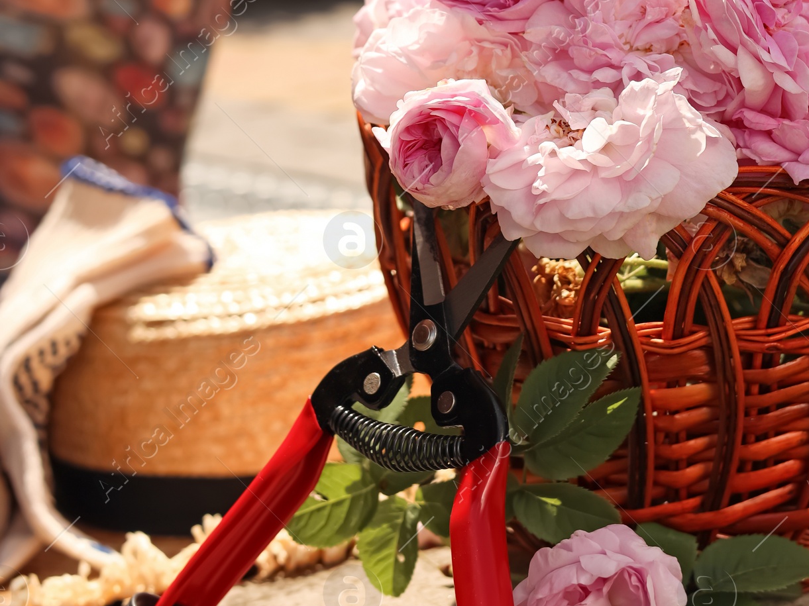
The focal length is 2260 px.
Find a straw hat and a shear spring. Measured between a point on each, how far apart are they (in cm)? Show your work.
Straw hat: at (209, 374), depth ≈ 94.6 cm
Shear spring: at (397, 444), depth ≈ 71.3 cm
Offset across the image ≈ 9.3 cm
Depth offset = 94.6 - 71.3 = 23.3 cm
Distance = √(offset across the image² + depth offset²) = √(9.3² + 23.3²) = 25.1 cm
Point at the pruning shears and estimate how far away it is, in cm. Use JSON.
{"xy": [396, 455], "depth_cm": 71.3}
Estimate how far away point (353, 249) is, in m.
1.05
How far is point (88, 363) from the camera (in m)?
0.96
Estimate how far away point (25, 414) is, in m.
0.94
